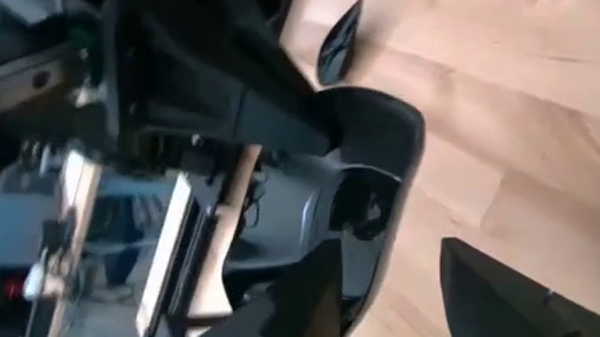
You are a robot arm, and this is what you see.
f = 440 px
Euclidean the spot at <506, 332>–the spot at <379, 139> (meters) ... 0.085
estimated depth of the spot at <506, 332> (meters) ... 0.065
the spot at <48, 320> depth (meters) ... 2.009
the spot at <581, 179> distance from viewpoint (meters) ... 0.227
